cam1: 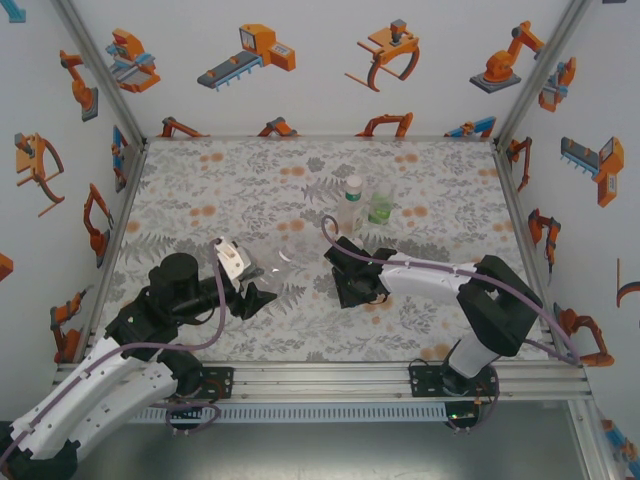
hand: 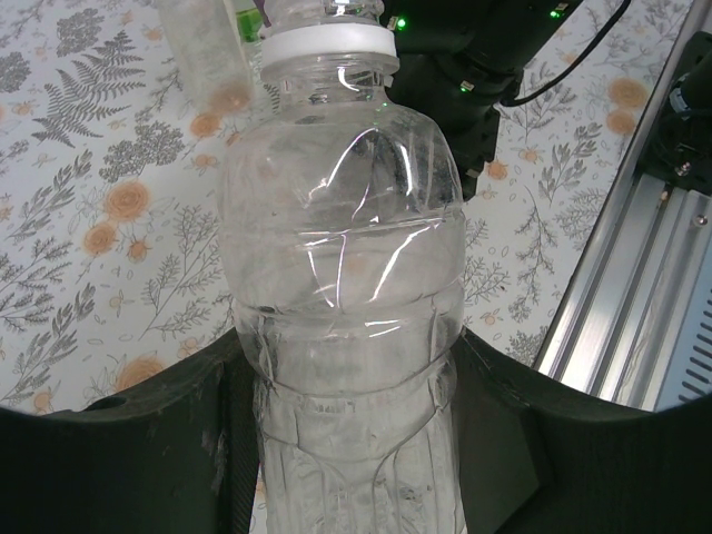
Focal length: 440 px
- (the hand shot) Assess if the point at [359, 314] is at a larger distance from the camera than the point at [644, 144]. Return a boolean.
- false
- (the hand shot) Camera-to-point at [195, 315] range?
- 0.360 m
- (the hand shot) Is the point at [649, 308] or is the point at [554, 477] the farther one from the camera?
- the point at [649, 308]
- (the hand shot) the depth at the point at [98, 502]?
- 0.056 m
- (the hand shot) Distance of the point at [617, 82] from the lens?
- 0.450 m
